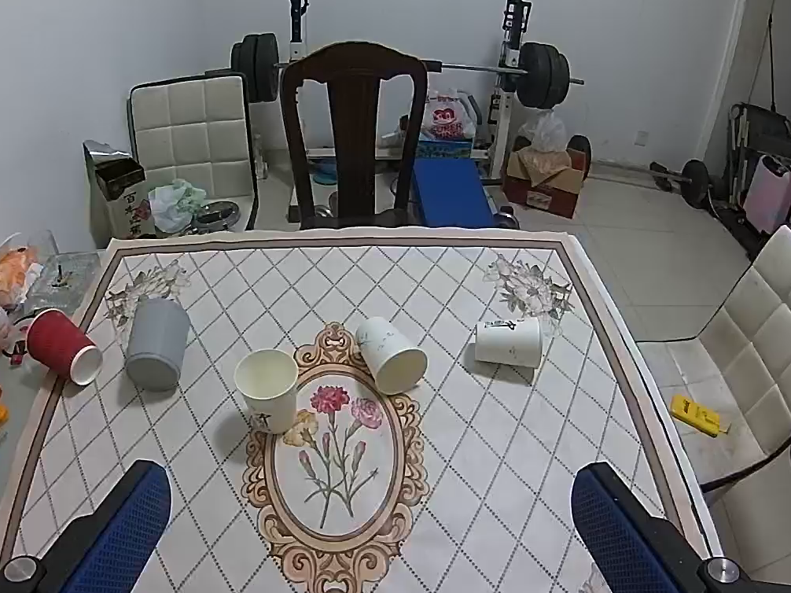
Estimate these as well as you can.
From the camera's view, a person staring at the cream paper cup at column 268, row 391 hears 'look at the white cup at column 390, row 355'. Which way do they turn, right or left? right
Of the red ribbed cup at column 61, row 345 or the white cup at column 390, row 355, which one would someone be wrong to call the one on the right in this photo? the red ribbed cup
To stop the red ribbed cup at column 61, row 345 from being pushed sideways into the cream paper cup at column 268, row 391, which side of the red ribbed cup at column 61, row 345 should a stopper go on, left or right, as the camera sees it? right
